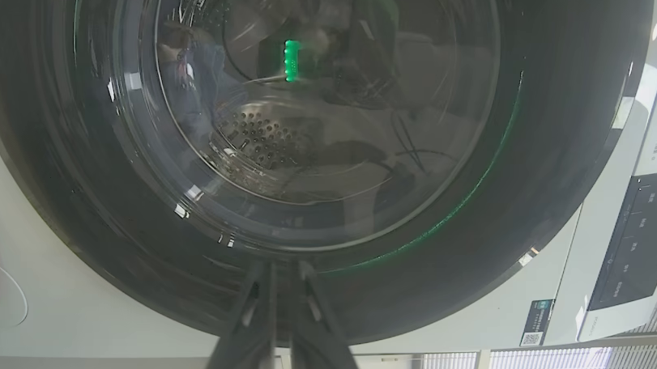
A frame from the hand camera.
what is distance of pixel x=617, y=72 to the camera
Answer in a sentence.

Seen from the camera, pixel x=617, y=72 lies at a depth of 30.3 centimeters.

what is distance of pixel x=601, y=328 to the camera
Answer in a sentence.

Seen from the camera, pixel x=601, y=328 lies at a depth of 46.0 centimeters.

what is distance of pixel x=528, y=176 to the camera
Answer in a sentence.

Seen from the camera, pixel x=528, y=176 lies at a depth of 34.2 centimeters.

what is distance of pixel x=56, y=15 to the camera
Answer in a sentence.

Seen from the camera, pixel x=56, y=15 lies at a depth of 29.9 centimeters.

what is distance of pixel x=370, y=183 to the camera
Answer in a sentence.

Seen from the camera, pixel x=370, y=183 lies at a depth of 39.6 centimeters.

what is distance of pixel x=92, y=148 to the camera
Answer in a sentence.

Seen from the camera, pixel x=92, y=148 lies at a depth of 33.3 centimeters.

From this vantage point, how far off is pixel x=364, y=306? Answer in a sentence.

Looking through the camera, pixel x=364, y=306 is about 37.9 centimeters away.

